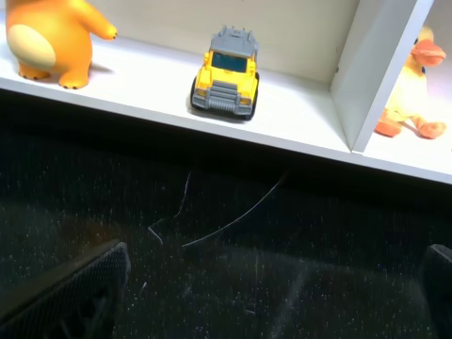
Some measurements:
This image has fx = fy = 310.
(1) The yellow truck seen at 226,81 — how wide is it in reality? Roughly is fine.
Solution: approx. 53 mm
(2) How much distance lies between the yellow duck plush seen at 408,100 and the yellow truck seen at 226,81, point to point? Roughly is fine.
Solution: approx. 215 mm
(3) Compute the depth of the yellow duck plush seen at 408,100 in camera coordinates. Roughly is fine.
Solution: approx. 348 mm
(4) The yellow truck seen at 226,81 is how far from the camera? Roughly is fine.
Solution: approx. 274 mm
(5) What length does the yellow truck seen at 226,81 have? Roughly is fine.
Solution: approx. 78 mm
